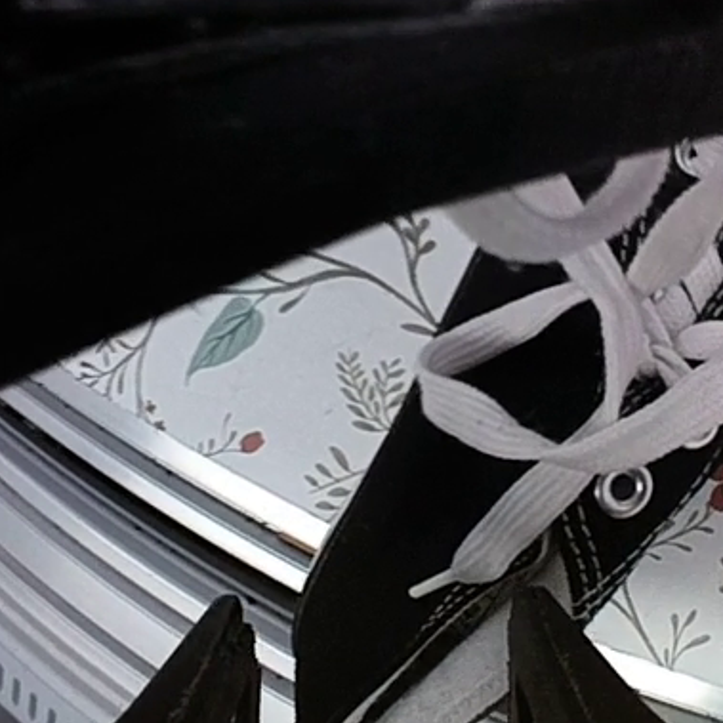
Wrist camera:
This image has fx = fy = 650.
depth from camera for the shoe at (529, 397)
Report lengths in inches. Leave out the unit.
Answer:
5.0
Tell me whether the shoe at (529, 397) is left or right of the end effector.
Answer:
right
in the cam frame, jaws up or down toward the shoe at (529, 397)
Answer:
up
